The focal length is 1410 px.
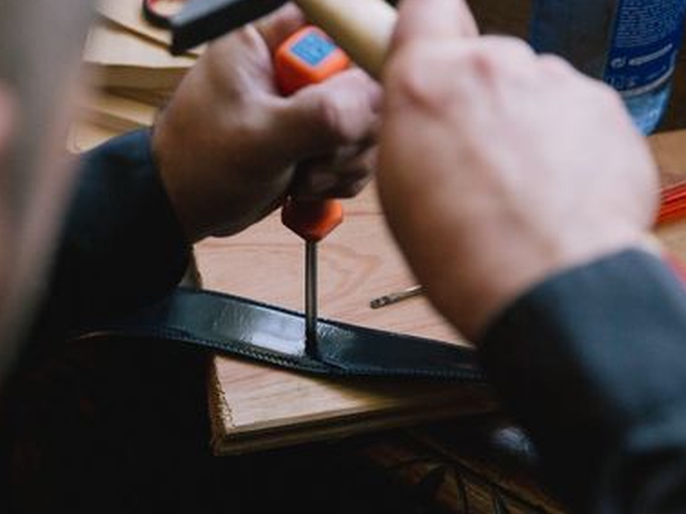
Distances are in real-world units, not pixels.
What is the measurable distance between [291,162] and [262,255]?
0.10 metres

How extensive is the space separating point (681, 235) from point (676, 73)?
15 centimetres

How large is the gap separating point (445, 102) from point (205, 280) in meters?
0.26

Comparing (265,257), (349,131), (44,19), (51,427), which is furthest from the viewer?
(51,427)

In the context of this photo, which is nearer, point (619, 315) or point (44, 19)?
point (44, 19)

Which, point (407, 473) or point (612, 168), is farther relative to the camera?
point (407, 473)

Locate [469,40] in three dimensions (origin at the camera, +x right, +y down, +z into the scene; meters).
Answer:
(0.05, -0.08, 0.51)

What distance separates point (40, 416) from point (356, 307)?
0.27 m

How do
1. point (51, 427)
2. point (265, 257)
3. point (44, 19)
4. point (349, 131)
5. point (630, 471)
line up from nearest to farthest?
1. point (44, 19)
2. point (630, 471)
3. point (349, 131)
4. point (265, 257)
5. point (51, 427)

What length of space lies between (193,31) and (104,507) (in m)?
0.46

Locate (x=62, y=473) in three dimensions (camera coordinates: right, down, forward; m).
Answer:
(-0.18, 0.14, 0.91)

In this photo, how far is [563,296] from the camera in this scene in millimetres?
438

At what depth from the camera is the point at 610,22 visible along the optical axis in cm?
77

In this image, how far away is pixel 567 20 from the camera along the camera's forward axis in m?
0.80

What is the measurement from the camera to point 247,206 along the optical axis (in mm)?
673

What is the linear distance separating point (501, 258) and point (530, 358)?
3 centimetres

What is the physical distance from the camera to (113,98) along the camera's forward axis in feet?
2.63

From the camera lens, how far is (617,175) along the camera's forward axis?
1.56 feet

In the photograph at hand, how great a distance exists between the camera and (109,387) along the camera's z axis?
0.83m

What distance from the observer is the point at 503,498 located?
70cm

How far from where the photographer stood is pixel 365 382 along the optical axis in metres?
0.68

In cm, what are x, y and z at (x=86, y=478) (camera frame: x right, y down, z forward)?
(-17, 14, 90)

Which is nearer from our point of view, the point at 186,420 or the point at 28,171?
the point at 28,171
